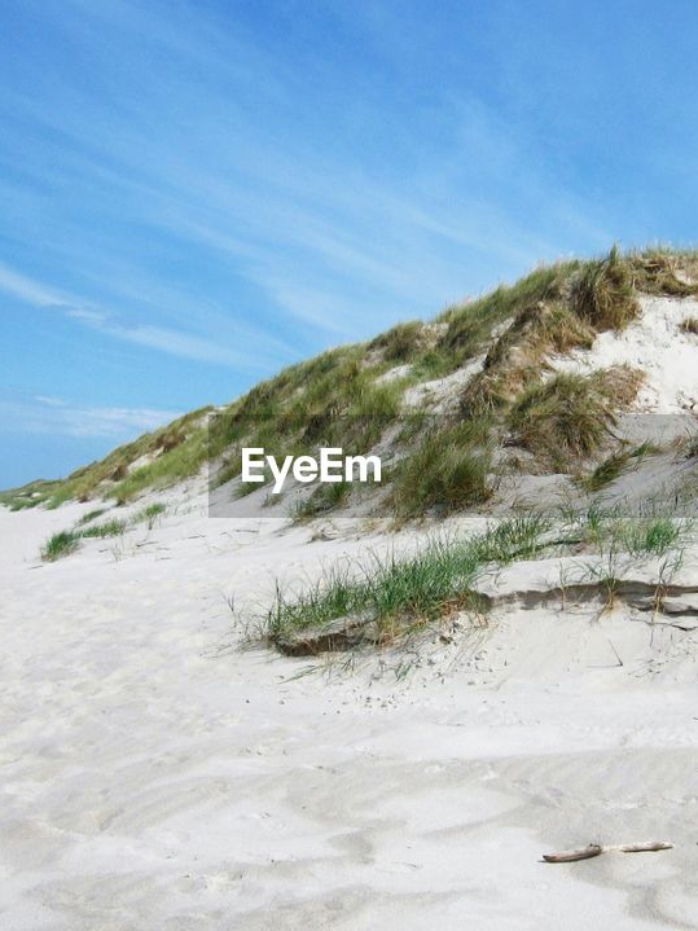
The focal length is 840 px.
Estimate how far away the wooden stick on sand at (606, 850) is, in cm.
234.6
